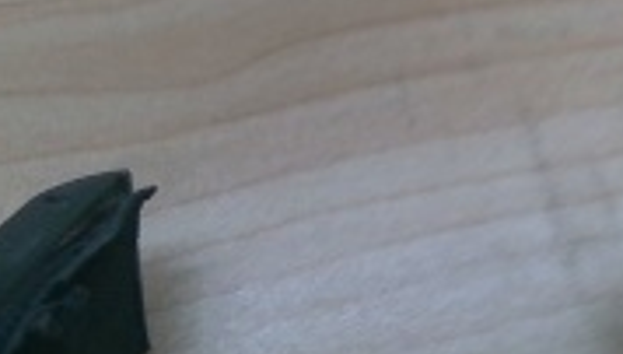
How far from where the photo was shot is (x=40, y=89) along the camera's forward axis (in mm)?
145

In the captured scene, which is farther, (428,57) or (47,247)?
(428,57)

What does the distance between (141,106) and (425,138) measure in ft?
0.177

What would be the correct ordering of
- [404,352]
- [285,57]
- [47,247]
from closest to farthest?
1. [47,247]
2. [404,352]
3. [285,57]

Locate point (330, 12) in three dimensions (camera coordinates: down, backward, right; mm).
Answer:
(-34, -154, 4)

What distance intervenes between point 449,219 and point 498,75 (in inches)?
1.29

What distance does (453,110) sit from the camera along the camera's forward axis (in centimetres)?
14.6

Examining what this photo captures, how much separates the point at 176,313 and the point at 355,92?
53 millimetres

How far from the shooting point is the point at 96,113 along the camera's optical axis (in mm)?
143

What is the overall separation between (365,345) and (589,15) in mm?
84

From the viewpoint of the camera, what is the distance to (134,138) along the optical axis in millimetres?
142

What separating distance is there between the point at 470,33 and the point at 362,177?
40 mm

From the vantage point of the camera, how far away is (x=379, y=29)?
0.153 m

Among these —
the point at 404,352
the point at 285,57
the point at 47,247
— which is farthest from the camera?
the point at 285,57

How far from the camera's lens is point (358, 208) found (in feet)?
0.452

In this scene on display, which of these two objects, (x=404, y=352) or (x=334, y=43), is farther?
(x=334, y=43)

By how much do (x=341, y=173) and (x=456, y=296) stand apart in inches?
1.20

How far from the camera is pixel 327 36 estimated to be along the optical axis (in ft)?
0.498

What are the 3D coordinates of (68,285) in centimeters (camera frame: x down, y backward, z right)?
(1.1, -7.9, -2.5)

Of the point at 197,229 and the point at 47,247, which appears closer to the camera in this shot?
the point at 47,247

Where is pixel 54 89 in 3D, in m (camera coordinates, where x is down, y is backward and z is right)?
(-0.017, -0.145, -0.048)

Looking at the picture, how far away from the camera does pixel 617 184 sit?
0.141m

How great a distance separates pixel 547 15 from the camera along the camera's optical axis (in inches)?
6.12
